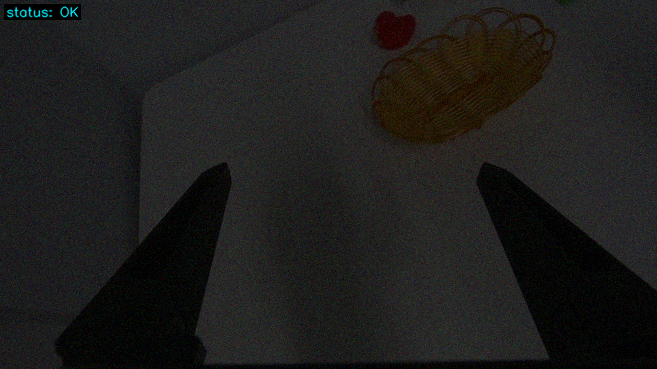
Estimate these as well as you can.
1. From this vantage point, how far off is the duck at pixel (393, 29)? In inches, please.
About 15.7 inches.
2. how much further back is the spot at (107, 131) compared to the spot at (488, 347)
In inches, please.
About 7.7 inches.
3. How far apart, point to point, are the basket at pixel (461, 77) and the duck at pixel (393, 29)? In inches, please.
About 4.2 inches.
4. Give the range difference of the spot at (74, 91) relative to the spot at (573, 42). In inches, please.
About 3.1 inches.
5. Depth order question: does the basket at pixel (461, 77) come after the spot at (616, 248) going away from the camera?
Yes.
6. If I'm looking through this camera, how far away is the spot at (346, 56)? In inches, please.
About 17.3 inches.
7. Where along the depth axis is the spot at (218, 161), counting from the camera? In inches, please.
About 16.8 inches.
